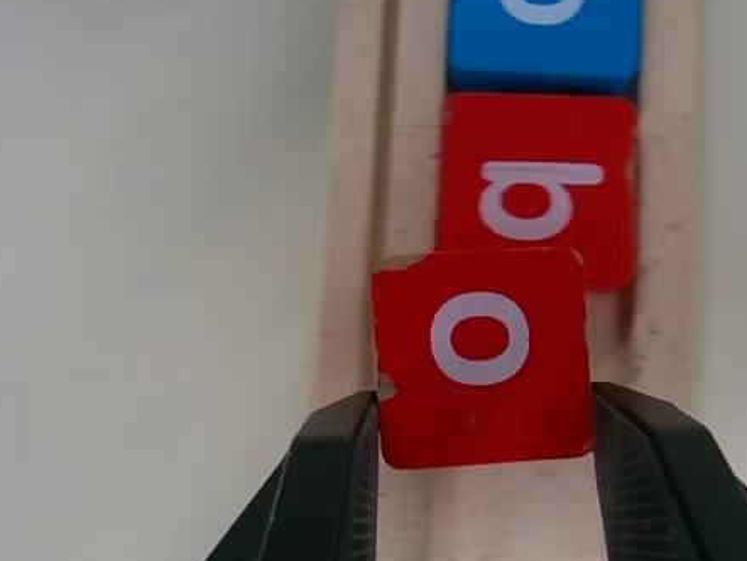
the red block at (479, 328) aperture needed: 3.0 centimetres
dist the blue block at (546, 21) to the red block at (479, 328): 5.6 centimetres
camera depth of the red block at (479, 328): 9.6 centimetres
